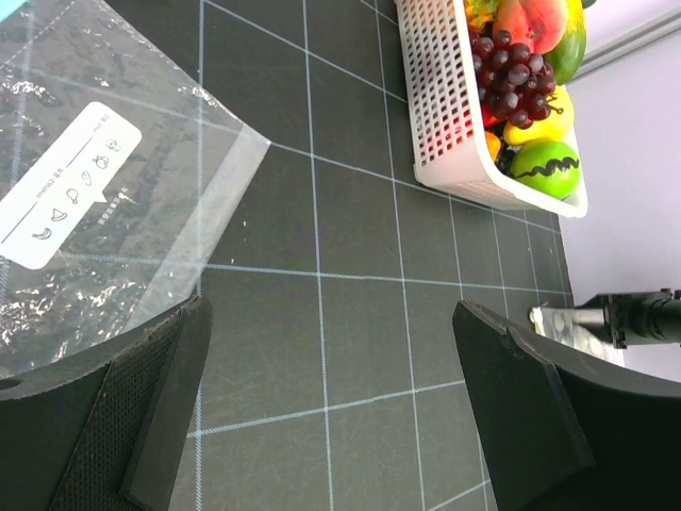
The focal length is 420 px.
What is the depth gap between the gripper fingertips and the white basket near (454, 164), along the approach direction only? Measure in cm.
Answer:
25.1 cm.
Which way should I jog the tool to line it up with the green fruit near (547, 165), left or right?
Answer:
Right.
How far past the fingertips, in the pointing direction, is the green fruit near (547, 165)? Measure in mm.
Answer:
308 mm.
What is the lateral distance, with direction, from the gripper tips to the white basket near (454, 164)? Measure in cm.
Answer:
Right 11.7 cm.
